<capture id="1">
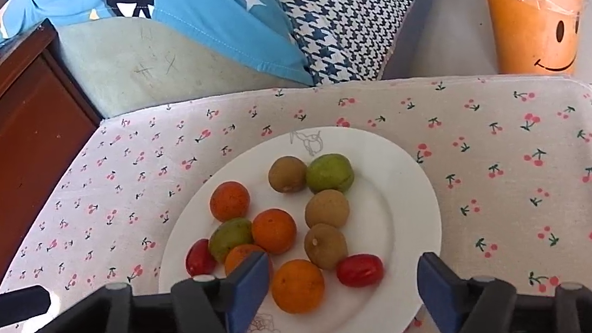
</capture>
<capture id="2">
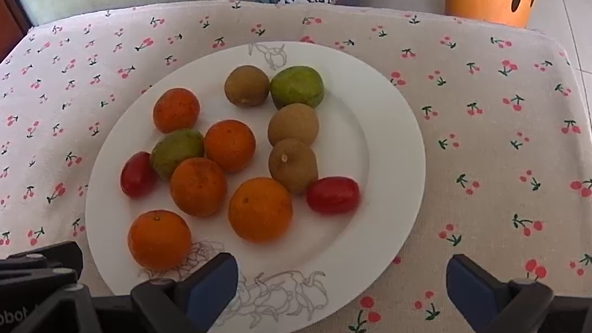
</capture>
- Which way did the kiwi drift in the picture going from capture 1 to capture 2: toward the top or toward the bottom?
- Toward the top
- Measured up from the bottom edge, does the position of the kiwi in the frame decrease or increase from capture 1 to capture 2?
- Increase
